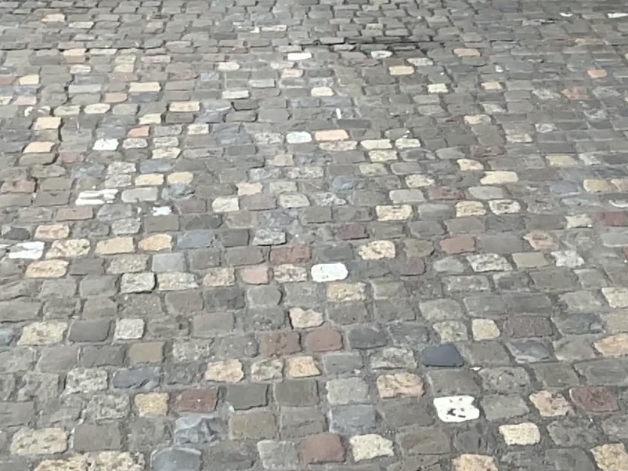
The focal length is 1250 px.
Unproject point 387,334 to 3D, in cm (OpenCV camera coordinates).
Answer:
(16, 22, 280)

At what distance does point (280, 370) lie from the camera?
106 inches

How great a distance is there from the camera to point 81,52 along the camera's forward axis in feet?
15.0

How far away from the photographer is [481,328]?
9.21ft

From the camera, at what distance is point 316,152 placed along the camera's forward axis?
373 cm

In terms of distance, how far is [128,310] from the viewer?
9.61 ft

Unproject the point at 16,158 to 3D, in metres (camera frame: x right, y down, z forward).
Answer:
(-0.89, -0.23, 3.72)

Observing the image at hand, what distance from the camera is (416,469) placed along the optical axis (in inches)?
92.6

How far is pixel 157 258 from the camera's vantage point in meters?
3.16

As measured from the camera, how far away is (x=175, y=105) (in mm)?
4088

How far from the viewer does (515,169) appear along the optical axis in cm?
360
